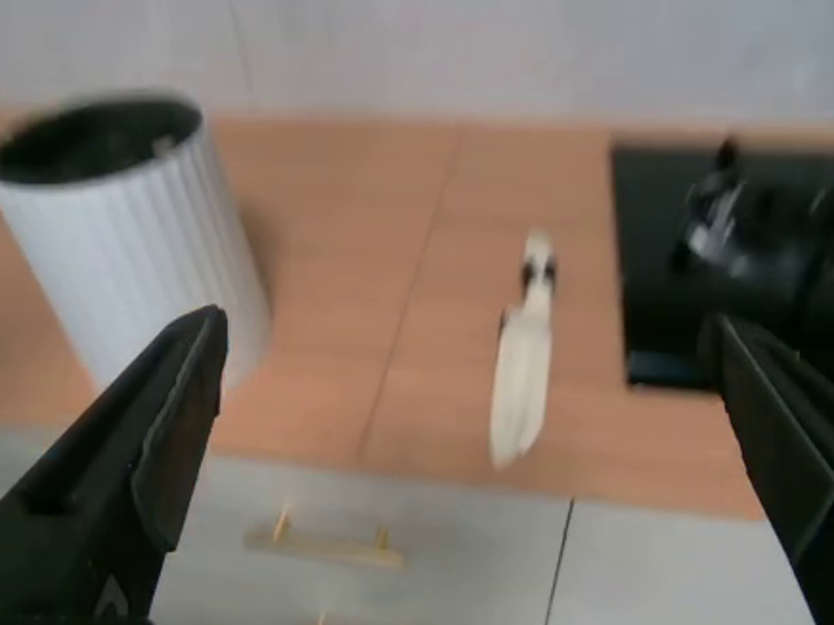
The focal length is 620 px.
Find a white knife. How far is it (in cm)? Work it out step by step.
Location: (525, 369)
Edge pixels: (497, 348), (549, 353)
Size in pixels = √((549 - 497)² + (353 - 348)²) = 52 px
Physical size ≈ 4.2 cm
Distance from the camera = focal length × physical size / size in pixels = 620 × 4.2 / 52 = 50.1 cm
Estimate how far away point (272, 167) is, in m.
0.779
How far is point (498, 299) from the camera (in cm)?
58.4
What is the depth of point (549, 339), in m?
0.520
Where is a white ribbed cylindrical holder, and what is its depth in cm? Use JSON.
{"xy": [131, 234], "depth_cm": 37.9}
